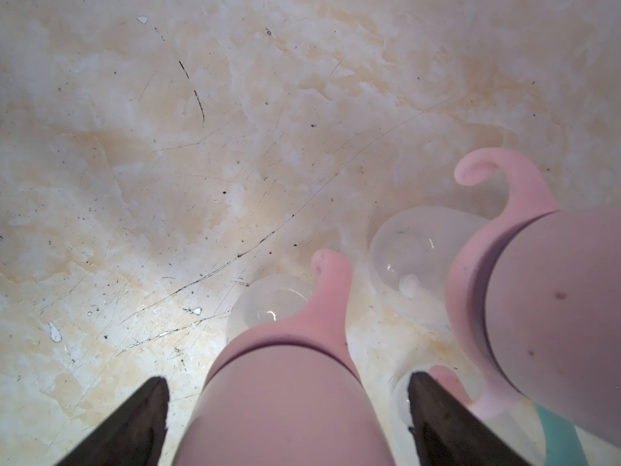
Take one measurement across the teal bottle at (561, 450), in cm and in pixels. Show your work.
Actual span ≈ 1.8 cm
Opposite edges: (545, 458), (580, 443)
Span in the image = √((580 − 545)² + (458 − 443)²) = 38 px
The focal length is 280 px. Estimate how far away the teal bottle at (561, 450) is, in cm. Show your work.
Depth = focal length × actual span / span in the image = 280 × 1.8 / 38 = 13.3 cm
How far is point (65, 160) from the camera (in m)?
0.223
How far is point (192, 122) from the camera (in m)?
0.224
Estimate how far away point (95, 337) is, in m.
0.231
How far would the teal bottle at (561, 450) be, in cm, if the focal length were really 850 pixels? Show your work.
Depth = focal length × actual span / span in the image = 850 × 1.8 / 38 = 40.3 cm
